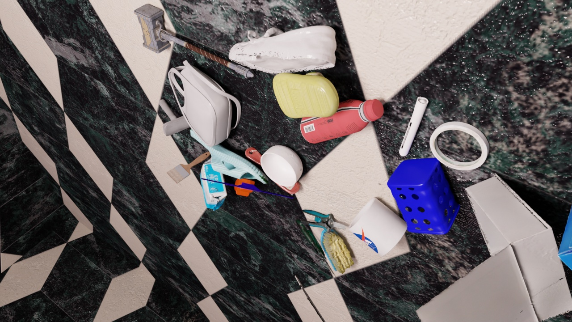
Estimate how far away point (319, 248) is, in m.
1.136
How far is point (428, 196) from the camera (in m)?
0.713
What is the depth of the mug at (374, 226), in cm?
90.4
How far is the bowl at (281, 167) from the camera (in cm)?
98.4
